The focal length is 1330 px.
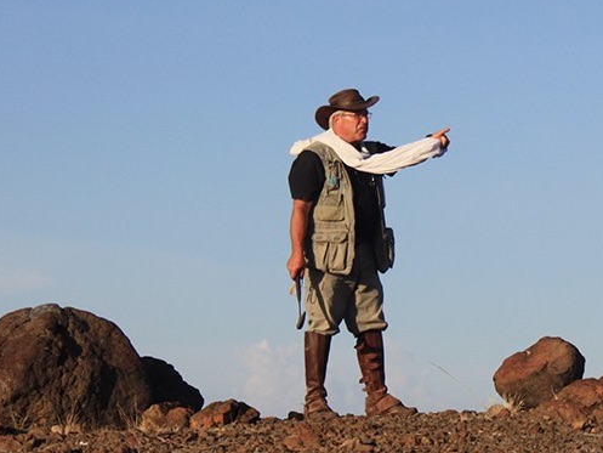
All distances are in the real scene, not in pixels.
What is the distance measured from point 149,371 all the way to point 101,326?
92cm

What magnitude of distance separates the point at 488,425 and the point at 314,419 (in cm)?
145

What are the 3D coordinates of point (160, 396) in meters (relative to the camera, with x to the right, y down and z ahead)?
(-1.38, 1.67, 13.17)

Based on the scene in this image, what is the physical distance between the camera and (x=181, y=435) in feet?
35.5

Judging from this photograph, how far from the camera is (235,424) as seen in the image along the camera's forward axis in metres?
11.2

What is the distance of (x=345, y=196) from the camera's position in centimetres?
1112

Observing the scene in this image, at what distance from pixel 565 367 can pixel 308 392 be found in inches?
87.5

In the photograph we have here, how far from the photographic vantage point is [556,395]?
1119 cm

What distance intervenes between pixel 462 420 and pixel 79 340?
385cm

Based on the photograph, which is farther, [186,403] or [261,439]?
[186,403]

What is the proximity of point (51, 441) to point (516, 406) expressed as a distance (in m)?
3.90

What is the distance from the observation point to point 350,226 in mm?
11050

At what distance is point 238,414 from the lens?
11.5 meters

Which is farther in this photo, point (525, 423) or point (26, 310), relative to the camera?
point (26, 310)

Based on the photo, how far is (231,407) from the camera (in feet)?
37.7

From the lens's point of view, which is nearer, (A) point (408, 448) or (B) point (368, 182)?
(A) point (408, 448)

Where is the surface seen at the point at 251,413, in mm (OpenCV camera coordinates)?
(-428, 1612, 11517)

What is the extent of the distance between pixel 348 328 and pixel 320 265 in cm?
76

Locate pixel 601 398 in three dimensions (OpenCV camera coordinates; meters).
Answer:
(2.44, 1.40, 10.76)

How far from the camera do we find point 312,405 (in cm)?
1128

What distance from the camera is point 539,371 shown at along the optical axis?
1144 centimetres
